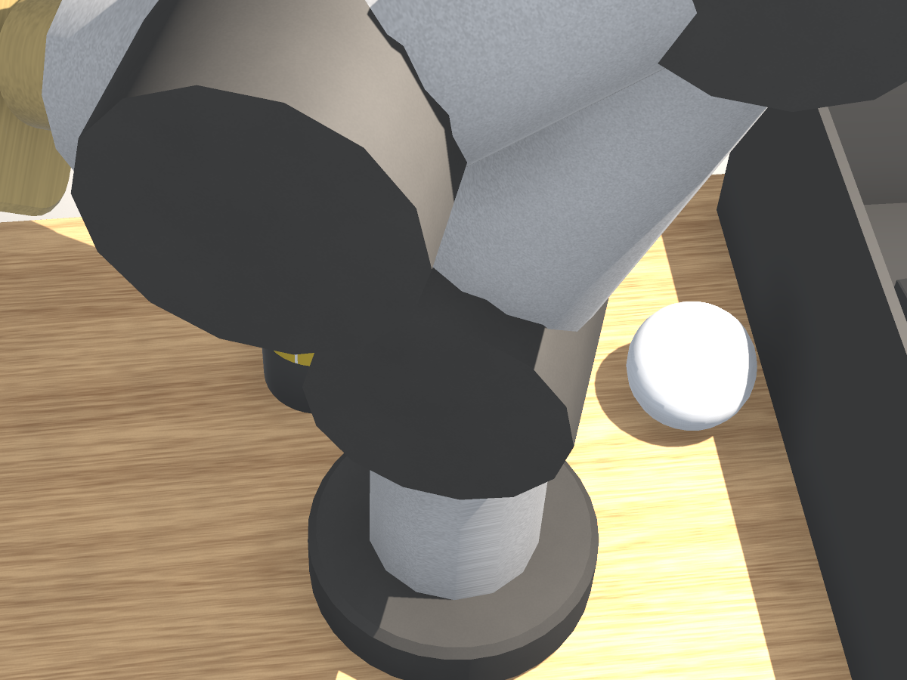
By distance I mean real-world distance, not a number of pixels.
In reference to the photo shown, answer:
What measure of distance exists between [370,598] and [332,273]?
32.0 cm

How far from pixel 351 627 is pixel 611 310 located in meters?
0.258

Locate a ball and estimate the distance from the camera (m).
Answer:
(691, 366), 0.828 m

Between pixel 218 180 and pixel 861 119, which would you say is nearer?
pixel 218 180

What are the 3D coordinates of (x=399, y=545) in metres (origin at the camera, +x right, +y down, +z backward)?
(-0.024, 0.092, -0.749)

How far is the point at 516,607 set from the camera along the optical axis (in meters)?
0.764

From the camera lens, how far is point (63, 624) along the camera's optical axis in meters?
0.789

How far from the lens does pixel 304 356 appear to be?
837 mm

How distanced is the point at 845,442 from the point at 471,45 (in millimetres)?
385

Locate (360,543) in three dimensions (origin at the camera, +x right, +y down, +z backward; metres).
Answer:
(-0.043, 0.095, -0.783)

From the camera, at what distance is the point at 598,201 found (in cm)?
55.1

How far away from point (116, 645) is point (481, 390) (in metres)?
0.269

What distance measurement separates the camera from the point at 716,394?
2.730 ft

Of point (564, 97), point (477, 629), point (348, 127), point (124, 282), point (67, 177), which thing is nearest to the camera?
point (348, 127)

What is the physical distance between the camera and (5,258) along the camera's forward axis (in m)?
0.933

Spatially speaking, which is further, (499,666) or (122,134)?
(499,666)

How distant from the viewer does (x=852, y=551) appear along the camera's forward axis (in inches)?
30.56

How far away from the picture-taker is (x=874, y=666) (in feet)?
2.479
